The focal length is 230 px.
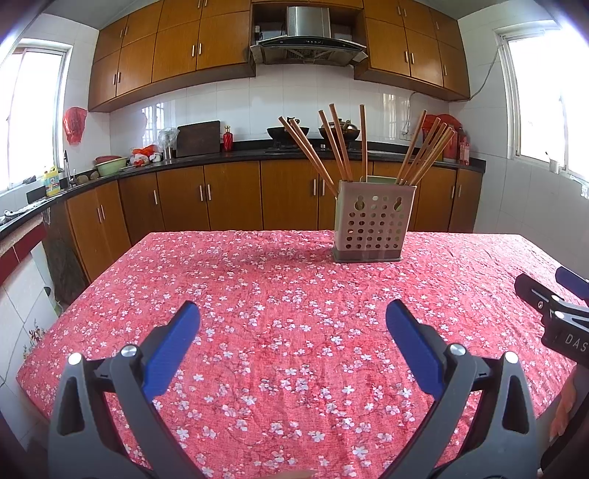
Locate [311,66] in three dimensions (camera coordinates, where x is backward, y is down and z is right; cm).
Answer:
(-160.7, -158.7, 16.6)

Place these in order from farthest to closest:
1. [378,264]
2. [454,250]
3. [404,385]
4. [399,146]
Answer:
[399,146] → [454,250] → [378,264] → [404,385]

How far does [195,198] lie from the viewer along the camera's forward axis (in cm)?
146.8

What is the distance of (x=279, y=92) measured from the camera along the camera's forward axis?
170.0 cm

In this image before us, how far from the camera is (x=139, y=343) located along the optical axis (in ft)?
0.682

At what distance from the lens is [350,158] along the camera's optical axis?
142.4 centimetres

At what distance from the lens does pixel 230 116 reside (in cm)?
175.8

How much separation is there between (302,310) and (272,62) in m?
2.097

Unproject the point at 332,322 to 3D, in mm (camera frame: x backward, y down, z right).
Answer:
(-264, 101, 47)

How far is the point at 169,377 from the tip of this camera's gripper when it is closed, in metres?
0.082

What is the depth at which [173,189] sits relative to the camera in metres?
1.429

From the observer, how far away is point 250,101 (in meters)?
1.720

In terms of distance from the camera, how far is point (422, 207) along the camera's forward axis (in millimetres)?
1594

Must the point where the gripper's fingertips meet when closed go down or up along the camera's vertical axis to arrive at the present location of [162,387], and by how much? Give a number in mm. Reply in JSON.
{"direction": "down", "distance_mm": 21}

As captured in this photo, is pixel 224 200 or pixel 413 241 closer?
pixel 413 241

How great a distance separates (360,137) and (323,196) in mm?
868

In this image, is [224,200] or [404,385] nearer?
[404,385]

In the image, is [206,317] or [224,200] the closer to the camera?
[206,317]

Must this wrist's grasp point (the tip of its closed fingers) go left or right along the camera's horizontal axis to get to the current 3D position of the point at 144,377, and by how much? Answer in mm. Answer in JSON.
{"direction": "left", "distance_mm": 51}

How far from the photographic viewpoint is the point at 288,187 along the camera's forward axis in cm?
148.6

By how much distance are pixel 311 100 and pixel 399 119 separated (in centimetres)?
89.1

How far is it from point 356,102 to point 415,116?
66.0cm

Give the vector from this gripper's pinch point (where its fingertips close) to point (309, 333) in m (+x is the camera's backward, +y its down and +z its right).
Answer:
(-0.120, 0.074, 0.018)

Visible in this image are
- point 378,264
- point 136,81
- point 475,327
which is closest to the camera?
point 475,327

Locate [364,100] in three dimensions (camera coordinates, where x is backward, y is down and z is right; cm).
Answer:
(-175.5, -131.0, 66.0)

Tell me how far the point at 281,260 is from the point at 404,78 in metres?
1.976

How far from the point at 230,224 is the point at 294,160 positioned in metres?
0.632
